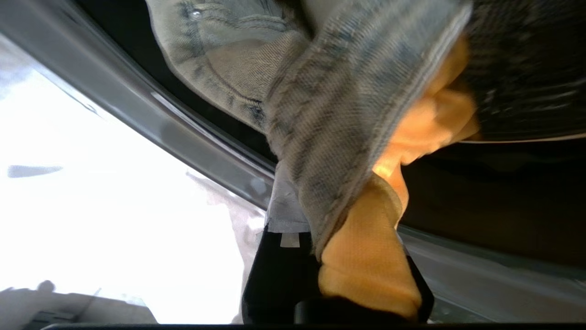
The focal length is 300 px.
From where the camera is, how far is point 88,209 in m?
0.528

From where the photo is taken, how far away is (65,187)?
0.518 meters

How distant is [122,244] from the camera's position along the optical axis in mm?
542

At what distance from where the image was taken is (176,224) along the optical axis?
0.573m

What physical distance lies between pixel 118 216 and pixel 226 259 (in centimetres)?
22.2

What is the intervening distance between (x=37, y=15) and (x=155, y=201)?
35.4 cm

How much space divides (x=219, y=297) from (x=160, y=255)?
0.483ft

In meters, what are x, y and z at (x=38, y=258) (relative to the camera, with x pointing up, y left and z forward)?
(-0.159, 0.440, 0.502)

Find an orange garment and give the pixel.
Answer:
(366, 261)

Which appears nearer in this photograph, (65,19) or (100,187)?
(65,19)

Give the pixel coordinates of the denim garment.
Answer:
[320, 119]

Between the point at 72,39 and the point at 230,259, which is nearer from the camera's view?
the point at 72,39

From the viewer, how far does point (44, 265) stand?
504mm

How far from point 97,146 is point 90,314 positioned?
0.301m

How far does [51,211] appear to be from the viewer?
1.673ft

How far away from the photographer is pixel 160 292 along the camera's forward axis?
56.0 cm

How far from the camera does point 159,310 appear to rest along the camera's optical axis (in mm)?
556

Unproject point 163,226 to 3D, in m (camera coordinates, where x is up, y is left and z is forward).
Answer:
(-0.117, 0.253, 0.566)
